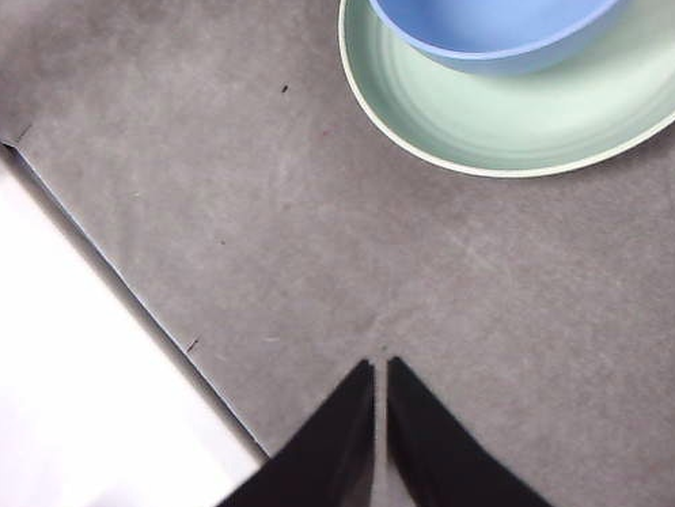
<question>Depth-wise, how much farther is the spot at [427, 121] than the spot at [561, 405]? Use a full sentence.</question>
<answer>Relative to the spot at [561, 405], the spot at [427, 121] is further back by 5.1 cm.</answer>
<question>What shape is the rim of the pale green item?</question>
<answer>round</answer>
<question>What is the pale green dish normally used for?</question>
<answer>serving or holding food</answer>
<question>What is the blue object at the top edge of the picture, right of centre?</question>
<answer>a bowl</answer>
